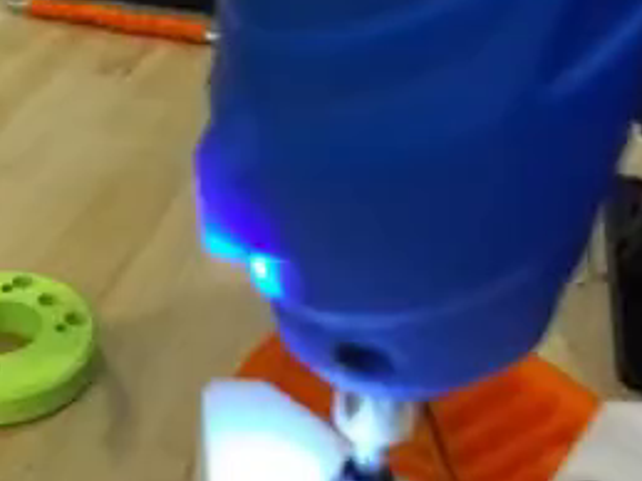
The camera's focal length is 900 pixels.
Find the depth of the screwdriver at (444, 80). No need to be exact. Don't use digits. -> one hundred six millimetres
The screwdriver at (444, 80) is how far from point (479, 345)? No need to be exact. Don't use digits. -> thirty-seven millimetres
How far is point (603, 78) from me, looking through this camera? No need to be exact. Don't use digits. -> one hundred eleven millimetres
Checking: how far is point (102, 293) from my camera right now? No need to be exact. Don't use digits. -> four hundred forty-four millimetres
